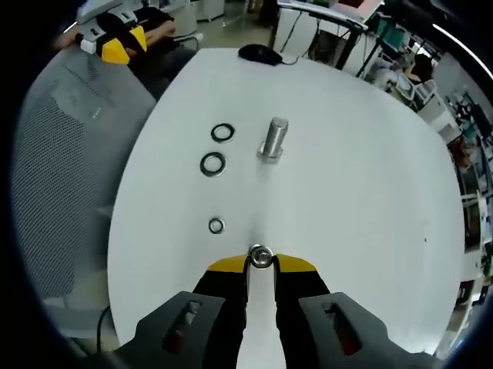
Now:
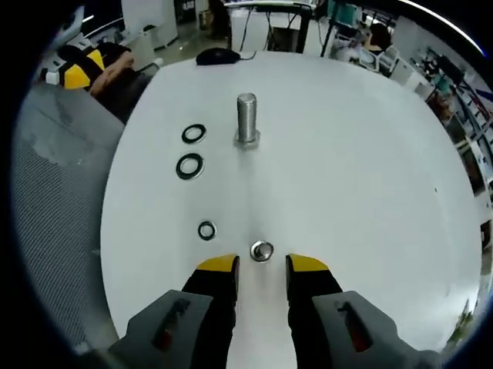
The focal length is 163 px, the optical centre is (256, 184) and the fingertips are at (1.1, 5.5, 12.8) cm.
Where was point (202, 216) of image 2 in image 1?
[215, 212]
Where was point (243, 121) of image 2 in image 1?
[271, 139]
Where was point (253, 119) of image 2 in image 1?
[281, 140]
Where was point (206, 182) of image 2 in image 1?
[226, 182]
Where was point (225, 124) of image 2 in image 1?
[253, 130]
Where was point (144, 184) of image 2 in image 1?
[166, 170]
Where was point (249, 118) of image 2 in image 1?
[277, 140]
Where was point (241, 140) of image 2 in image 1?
[264, 153]
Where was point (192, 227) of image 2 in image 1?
[204, 221]
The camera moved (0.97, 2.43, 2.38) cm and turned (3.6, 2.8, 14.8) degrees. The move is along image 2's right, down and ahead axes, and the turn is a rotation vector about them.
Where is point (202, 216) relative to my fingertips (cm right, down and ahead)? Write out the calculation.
Match in image 1: (215, 212)
Lens distortion: small
Corrected for the turn = (215, 212) rotated by (-3.6, -2.8, -14.8) degrees = (216, 234)
Disparity in y = 234 − 216 = 18 px
Pixels from centre = 234 − 184 = 50 px
Depth = (focal length × move down − pixels from centre × move ahead) ÷ disparity = (163 × 2.43 − 50 × 2.38) ÷ 18 = (396.09 − 119) ÷ 18 = 277.09 ÷ 18 = 15.4 cm
Right of the camera ≈ -5.4 cm
Down from the camera ≈ 3.3 cm
From the fingertips = (right, down, depth) − fingertips = (-5.4, 3.3, 15.4) − (1.1, 5.5, 12.8) = (-6.5, -2.2, 2.6) cm
Between the fingers? no
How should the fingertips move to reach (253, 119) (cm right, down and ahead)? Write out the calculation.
Match in image 1: (281, 140)
Lens distortion: too large to triangulate
Estimated depth ≈ 16.0 cm
Right of the camera ≈ -0.3 cm
Down from the camera ≈ -6.7 cm
From the fingertips = (right, down, depth) − fingertips = (-0.3, -6.7, 16.0) − (1.1, 5.5, 12.8) = (-1.4, -12.2, 3.2) cm
Between the fingers? no
